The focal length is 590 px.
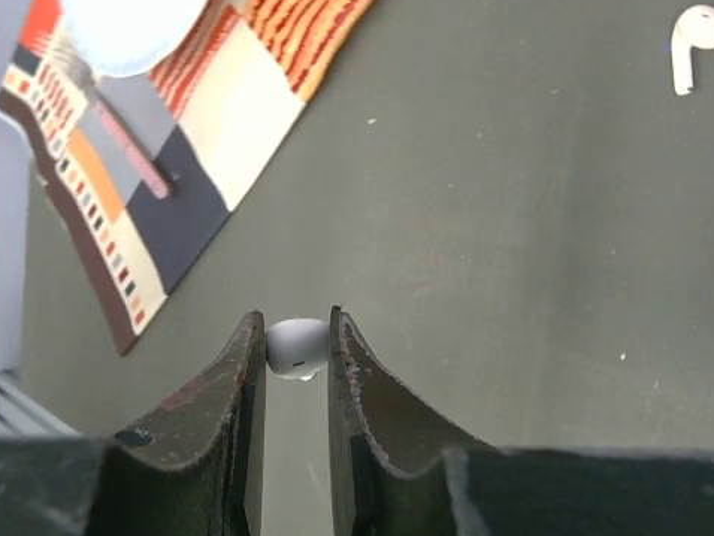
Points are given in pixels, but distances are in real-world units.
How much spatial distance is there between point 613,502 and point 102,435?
0.531 meters

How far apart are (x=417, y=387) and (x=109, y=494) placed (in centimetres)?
28.4

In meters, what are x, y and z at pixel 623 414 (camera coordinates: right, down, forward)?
(0.111, 0.061, 0.254)

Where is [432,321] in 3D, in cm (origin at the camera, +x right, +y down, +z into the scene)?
(3.8, 2.7, 30.3)

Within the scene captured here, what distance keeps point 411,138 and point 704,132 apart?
0.130m

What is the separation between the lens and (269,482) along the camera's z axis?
14.89 inches

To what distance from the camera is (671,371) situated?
0.243m

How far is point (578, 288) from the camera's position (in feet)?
0.857

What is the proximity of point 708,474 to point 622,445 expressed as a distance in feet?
0.806

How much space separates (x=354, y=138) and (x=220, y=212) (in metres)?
0.117

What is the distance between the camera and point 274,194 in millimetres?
363

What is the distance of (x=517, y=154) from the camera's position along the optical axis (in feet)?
0.897

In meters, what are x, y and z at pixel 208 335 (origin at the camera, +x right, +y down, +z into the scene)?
(-0.104, 0.047, 0.406)

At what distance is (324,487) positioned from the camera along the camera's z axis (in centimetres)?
35.2

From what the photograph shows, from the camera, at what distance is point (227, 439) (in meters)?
0.075

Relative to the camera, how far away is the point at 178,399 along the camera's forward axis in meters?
0.090

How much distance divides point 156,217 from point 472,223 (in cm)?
25.3

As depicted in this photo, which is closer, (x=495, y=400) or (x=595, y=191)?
(x=595, y=191)

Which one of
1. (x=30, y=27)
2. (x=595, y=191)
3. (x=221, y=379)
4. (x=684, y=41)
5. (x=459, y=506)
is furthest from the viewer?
(x=30, y=27)

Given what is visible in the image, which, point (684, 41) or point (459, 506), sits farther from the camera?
point (684, 41)

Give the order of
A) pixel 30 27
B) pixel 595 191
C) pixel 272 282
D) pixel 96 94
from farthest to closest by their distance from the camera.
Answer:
pixel 30 27 > pixel 96 94 > pixel 272 282 > pixel 595 191

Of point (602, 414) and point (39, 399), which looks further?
point (39, 399)

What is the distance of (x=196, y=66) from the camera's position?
39.4cm
